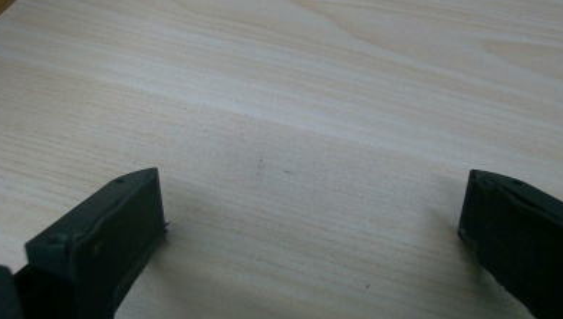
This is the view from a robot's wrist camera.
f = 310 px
What's the 3D distance the spot at pixel (444, 158) to the spot at pixel (124, 76)? About 12.7 cm.
Report the depth value at the spot at pixel (124, 76). About 12.7 cm.
Work out how far the spot at pixel (229, 184) is from the spot at pixel (489, 2). About 14.9 cm.
the depth at the spot at pixel (229, 184)? About 10.5 cm.
Using depth, how far is the spot at pixel (151, 59) from the spot at pixel (555, 72)? About 16.8 cm.
How far back is the spot at pixel (555, 72) relative to the spot at pixel (206, 187), as seen by the camera? About 2.2 cm.
what depth is the spot at pixel (489, 2) at About 14.7 cm.
